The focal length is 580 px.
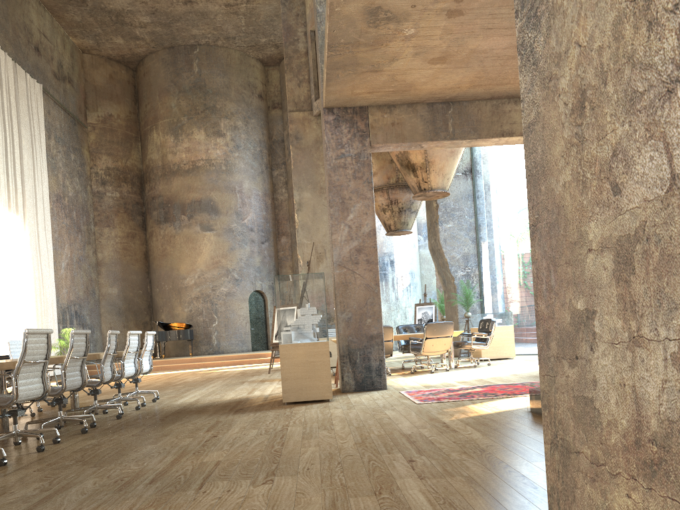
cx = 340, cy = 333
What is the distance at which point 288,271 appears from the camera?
2319 centimetres

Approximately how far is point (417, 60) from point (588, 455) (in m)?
6.50

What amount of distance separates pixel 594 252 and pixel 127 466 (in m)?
3.68

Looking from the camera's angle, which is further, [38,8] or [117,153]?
[117,153]

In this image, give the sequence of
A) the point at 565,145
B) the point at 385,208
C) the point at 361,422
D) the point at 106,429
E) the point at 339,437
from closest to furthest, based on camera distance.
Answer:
the point at 565,145, the point at 339,437, the point at 361,422, the point at 106,429, the point at 385,208

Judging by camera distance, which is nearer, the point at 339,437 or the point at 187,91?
the point at 339,437

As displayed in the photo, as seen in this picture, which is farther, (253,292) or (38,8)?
(253,292)

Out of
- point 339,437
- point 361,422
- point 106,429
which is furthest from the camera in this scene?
point 106,429

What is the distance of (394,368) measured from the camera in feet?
39.9

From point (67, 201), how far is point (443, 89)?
50.1 ft

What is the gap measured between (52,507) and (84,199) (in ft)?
64.5

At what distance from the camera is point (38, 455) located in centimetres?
464

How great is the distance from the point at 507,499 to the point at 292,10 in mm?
15302

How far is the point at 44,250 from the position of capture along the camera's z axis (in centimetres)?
1658

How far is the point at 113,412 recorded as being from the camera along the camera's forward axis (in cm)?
738

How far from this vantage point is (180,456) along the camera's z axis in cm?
422

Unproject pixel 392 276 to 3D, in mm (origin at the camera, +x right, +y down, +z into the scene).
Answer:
(1936, -2129, 21669)

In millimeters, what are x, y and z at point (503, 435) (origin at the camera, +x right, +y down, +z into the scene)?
(1166, 727, 4158)

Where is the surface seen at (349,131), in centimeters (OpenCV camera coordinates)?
(13, -273, 789)

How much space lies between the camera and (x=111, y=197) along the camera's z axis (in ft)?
70.6

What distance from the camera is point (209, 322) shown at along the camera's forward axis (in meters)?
21.1

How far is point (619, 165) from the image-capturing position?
3.03ft

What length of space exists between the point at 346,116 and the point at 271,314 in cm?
1489
